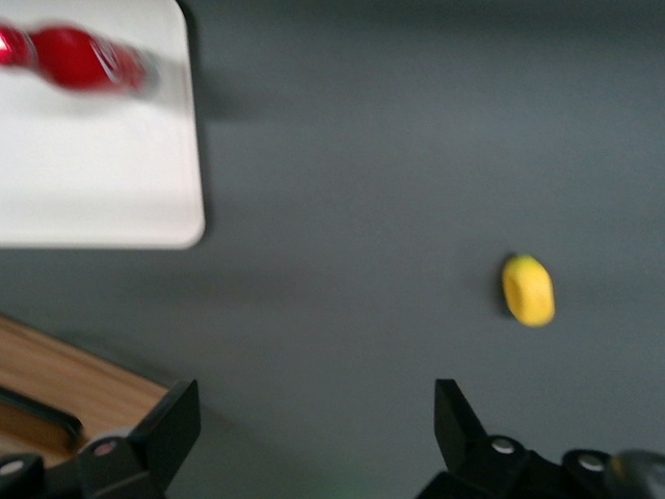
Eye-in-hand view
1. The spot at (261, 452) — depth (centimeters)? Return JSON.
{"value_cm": 57.0}
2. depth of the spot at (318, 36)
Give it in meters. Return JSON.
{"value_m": 0.406}
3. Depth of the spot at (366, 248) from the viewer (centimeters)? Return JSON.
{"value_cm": 47.8}
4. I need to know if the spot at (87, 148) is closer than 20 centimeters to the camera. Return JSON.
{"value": false}
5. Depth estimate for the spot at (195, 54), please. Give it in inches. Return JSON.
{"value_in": 16.1}
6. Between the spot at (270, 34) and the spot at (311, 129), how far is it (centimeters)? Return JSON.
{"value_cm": 10.1}
